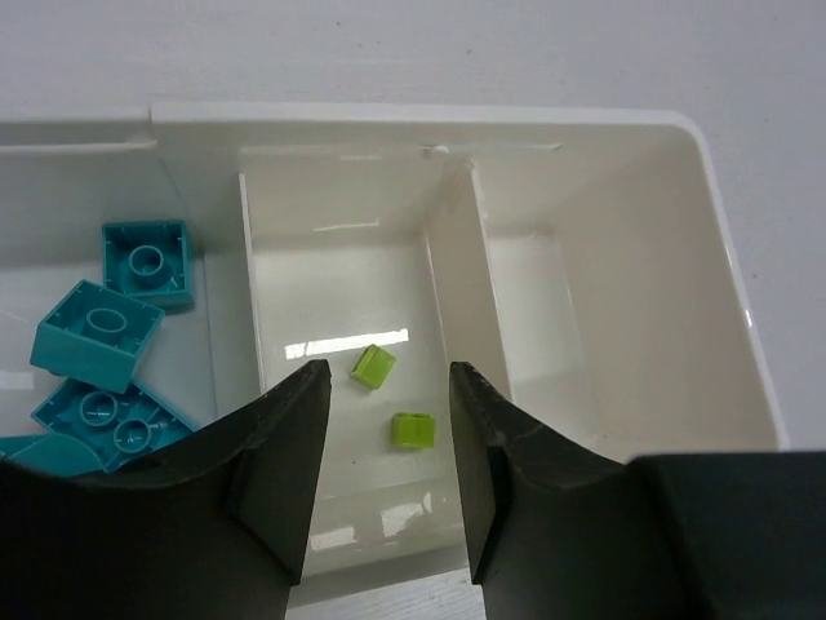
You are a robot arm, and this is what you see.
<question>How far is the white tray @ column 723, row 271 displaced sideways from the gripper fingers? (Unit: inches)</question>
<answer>Right: 4.8 in</answer>
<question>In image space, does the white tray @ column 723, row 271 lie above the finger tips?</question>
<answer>Yes</answer>
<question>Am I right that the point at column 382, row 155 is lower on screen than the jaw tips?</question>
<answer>No</answer>
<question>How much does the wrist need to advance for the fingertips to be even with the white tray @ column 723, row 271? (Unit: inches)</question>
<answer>2.0 in</answer>
